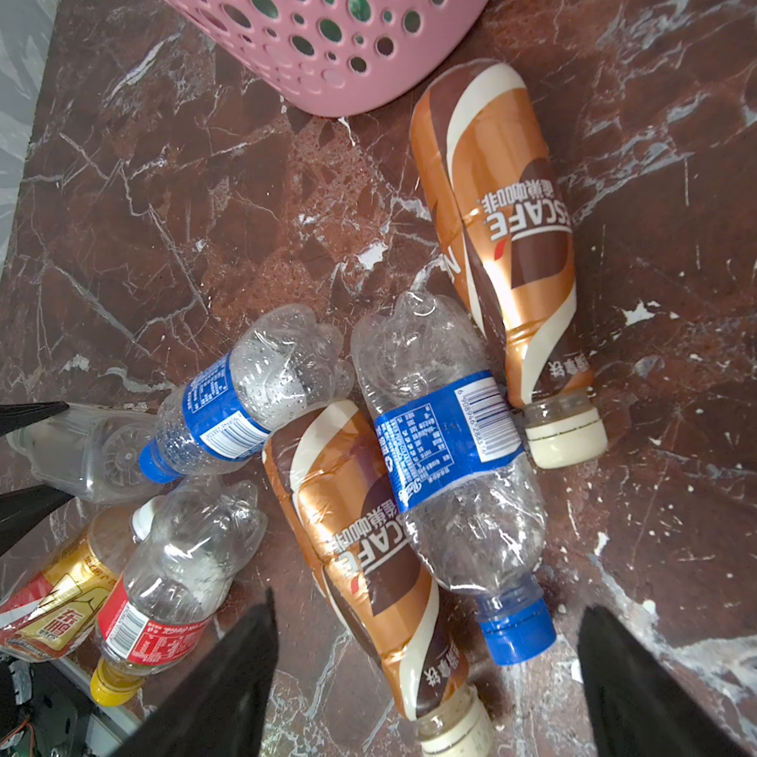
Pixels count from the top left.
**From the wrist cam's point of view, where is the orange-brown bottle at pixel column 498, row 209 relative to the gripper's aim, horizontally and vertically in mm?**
right by 33 mm, then up by 69 mm

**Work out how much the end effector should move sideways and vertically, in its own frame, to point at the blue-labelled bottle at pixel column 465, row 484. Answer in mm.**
right by 22 mm, then down by 39 mm

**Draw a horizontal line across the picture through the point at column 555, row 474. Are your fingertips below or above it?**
below

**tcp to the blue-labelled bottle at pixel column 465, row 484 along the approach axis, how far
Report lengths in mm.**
92 mm

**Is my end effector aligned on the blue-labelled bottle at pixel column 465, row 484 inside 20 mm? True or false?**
false

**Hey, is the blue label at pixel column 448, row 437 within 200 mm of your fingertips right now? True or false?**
true

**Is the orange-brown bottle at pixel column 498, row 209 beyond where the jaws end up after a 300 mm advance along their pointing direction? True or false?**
false

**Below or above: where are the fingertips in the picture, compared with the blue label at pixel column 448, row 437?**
below

